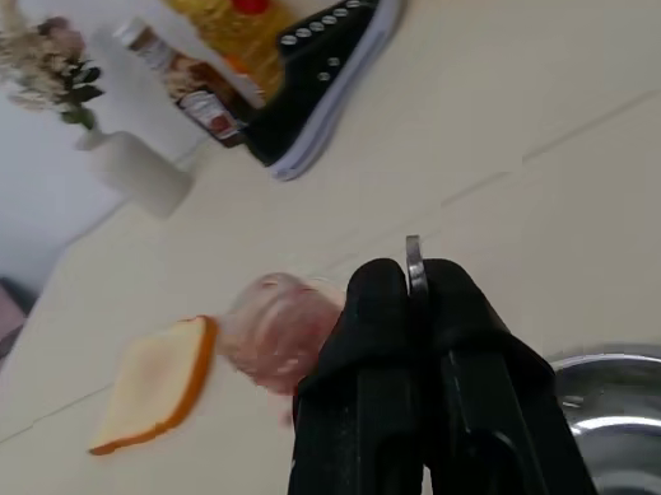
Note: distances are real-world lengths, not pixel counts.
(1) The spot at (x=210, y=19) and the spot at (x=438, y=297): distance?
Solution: 56.1 centimeters
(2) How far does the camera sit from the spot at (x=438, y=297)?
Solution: 7.9 centimeters
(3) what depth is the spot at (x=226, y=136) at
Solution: 63.7 centimeters
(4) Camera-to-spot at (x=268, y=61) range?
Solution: 57.0 centimeters
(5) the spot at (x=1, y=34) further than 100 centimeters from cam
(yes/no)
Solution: no
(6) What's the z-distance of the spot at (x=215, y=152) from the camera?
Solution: 70.0 centimeters
